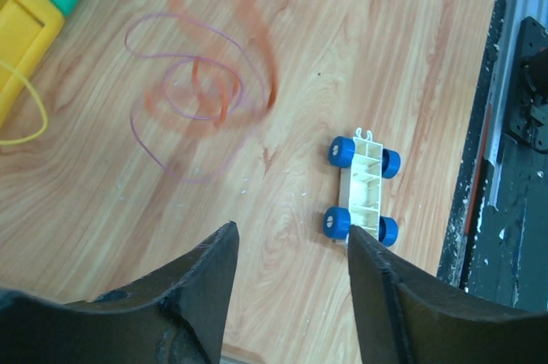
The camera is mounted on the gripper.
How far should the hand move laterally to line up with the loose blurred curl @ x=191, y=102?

84 mm left

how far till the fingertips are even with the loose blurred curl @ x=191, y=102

152 mm

